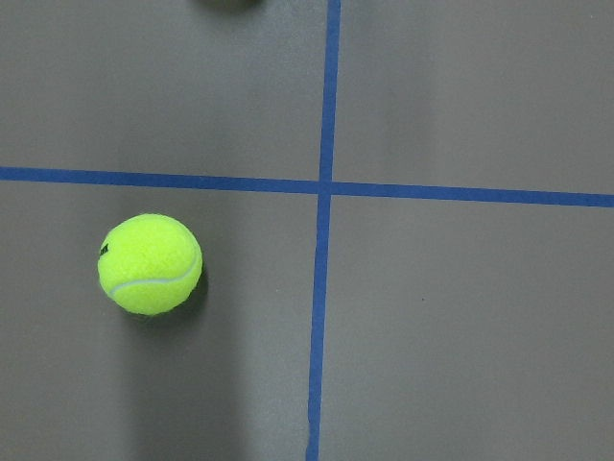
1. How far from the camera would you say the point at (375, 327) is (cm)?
about 34.9 cm
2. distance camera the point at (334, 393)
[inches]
about 13.8 in
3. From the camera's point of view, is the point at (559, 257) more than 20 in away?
nope
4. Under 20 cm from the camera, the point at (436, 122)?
nope
